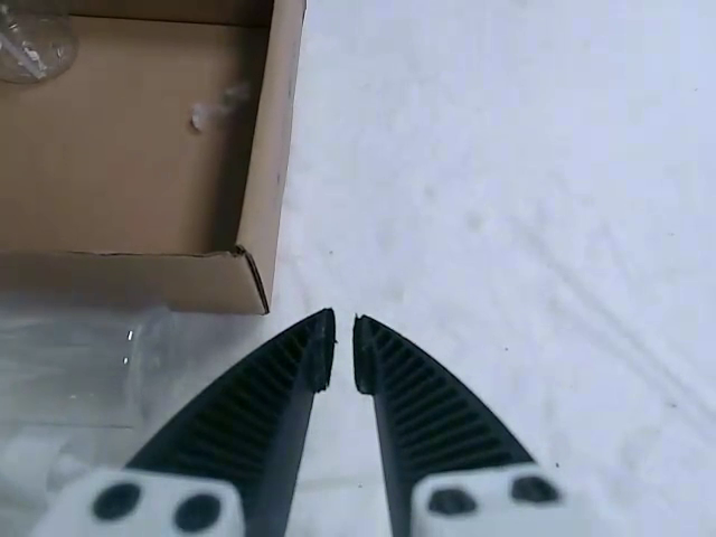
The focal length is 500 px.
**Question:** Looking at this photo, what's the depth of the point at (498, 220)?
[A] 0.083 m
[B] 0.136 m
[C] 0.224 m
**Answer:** C

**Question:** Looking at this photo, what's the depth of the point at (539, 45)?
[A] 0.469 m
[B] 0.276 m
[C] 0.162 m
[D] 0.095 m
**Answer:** B

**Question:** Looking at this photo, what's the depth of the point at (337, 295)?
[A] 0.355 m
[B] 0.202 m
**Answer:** B

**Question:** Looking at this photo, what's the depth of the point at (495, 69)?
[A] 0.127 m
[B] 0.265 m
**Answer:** B

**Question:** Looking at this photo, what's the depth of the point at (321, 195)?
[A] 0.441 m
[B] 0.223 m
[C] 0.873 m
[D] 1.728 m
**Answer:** B

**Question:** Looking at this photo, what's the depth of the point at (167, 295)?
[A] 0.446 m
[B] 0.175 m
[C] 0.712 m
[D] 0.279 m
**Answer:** B

